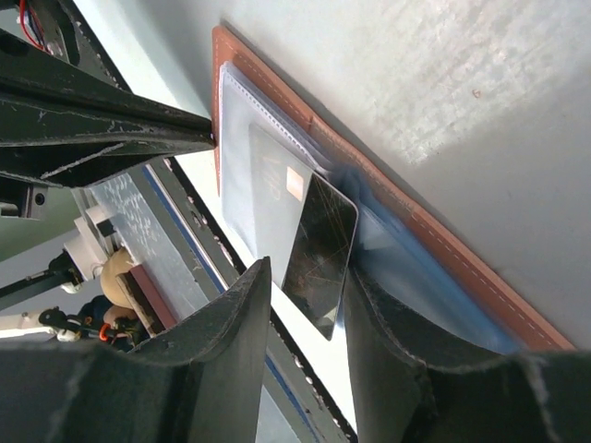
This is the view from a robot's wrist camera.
### How far is the black card at <322, 245> from where the picture was taken?
[A] 144 mm [B] 279 mm
A

### how far is it pixel <584, 140> to the black card at <322, 245>
[A] 88 mm [B] 43 mm [C] 30 mm [D] 62 mm
A

### depth from camera for pixel <305, 261>
[A] 34 mm [B] 74 mm [C] 158 mm
C

### What's the depth of pixel <138, 38> in this frame?
[A] 732 mm [B] 218 mm [C] 1339 mm [D] 400 mm
B

### camera to pixel <16, 286> distance pls
[A] 554 mm [B] 960 mm [C] 320 mm [D] 1664 mm
B

